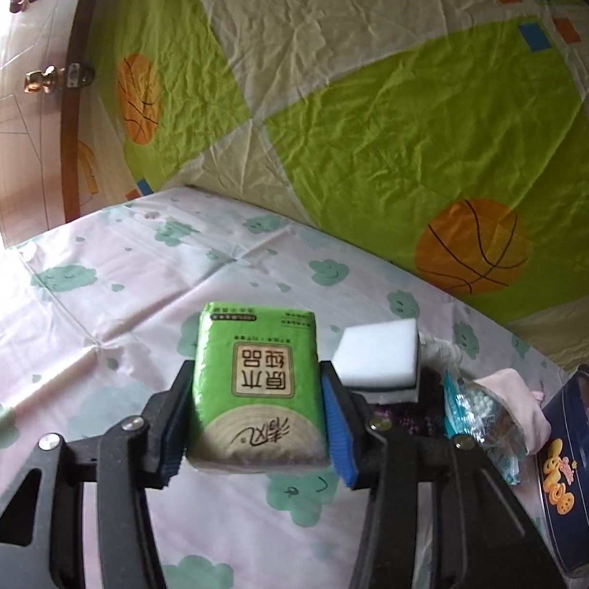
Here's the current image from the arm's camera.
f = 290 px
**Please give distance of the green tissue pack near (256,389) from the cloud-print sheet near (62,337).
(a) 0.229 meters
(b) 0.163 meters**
b

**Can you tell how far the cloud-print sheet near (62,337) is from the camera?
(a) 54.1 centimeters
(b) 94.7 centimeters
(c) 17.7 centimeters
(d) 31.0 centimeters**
c

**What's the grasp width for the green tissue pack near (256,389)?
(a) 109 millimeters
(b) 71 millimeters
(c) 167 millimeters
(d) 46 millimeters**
d

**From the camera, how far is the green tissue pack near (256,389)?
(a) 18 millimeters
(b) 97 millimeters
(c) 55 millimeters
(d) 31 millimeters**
b

